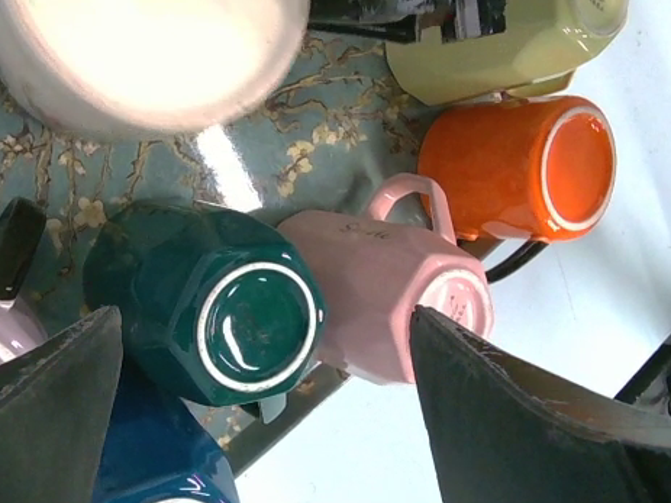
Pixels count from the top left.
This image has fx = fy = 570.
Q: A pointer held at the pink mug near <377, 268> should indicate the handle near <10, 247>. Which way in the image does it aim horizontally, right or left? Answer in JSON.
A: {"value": "left"}
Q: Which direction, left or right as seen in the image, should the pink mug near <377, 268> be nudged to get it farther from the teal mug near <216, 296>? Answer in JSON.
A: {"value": "right"}
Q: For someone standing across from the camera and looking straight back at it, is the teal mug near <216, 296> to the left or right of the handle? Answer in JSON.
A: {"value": "left"}
